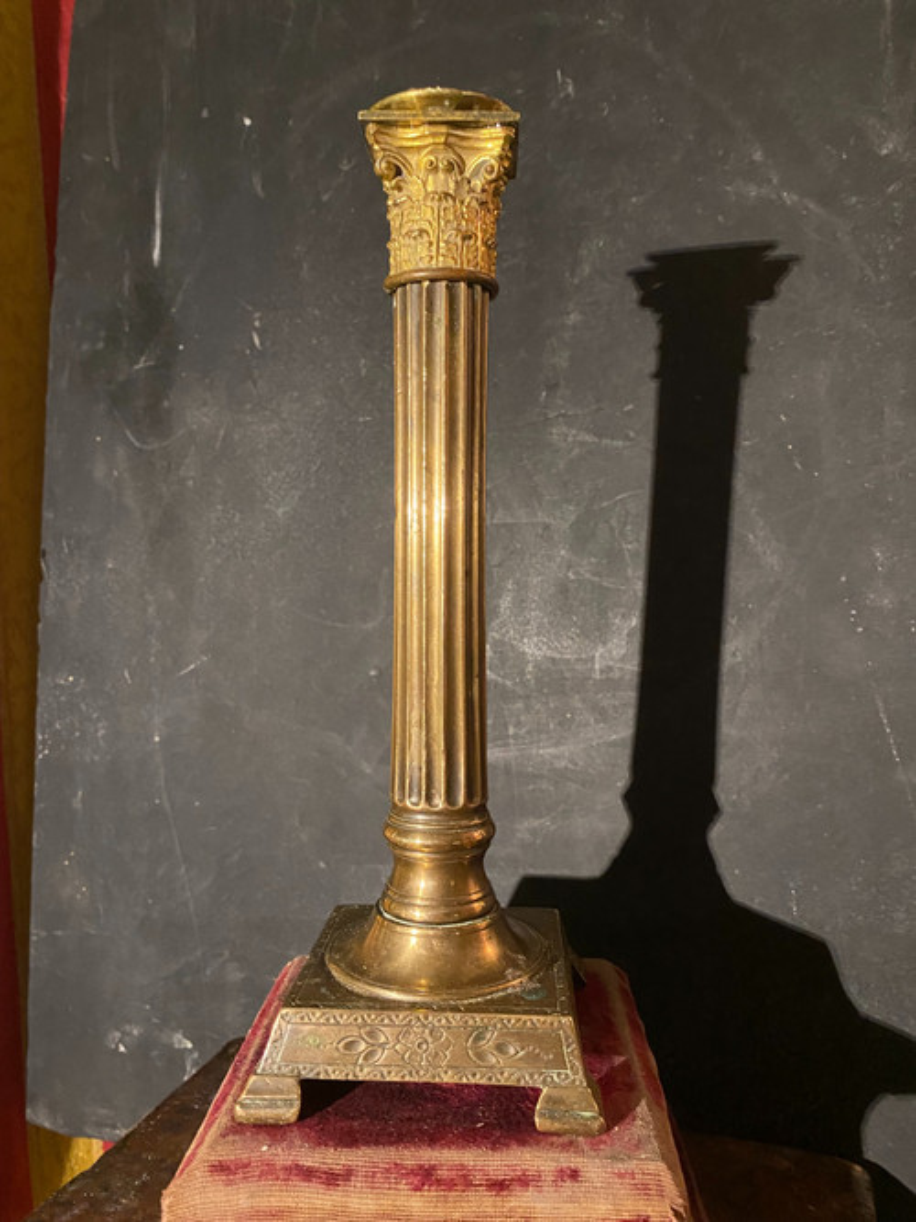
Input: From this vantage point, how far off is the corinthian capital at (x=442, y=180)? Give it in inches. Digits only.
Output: 18.1
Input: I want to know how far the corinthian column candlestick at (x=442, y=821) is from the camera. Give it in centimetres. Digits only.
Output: 47.1
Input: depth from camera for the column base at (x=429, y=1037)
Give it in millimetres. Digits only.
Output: 434
